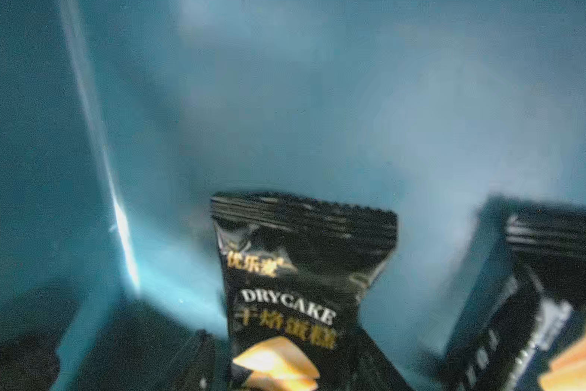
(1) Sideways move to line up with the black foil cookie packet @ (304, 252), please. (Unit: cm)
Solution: 0.2 cm to the right
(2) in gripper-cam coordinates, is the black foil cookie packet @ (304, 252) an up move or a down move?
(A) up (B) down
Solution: A
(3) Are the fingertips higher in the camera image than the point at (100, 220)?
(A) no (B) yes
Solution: A
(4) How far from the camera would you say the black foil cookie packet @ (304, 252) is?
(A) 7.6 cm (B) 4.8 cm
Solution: A
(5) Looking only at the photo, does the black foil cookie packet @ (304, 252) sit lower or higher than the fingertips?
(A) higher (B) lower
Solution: A
